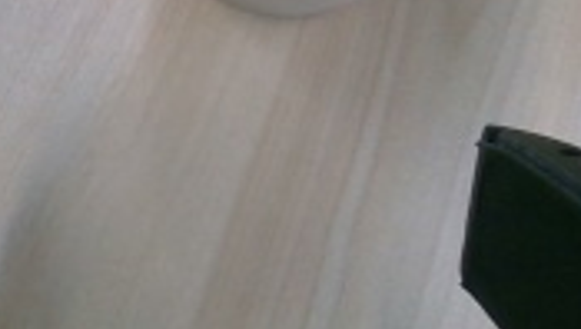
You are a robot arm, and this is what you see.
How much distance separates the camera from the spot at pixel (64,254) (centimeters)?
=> 15.1
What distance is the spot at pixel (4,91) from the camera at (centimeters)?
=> 15.3
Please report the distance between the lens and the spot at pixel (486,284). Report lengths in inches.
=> 4.0
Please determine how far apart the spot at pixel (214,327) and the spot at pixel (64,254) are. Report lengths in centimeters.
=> 3.6
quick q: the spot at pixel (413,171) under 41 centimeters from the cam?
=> yes
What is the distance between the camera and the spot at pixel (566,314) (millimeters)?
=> 88
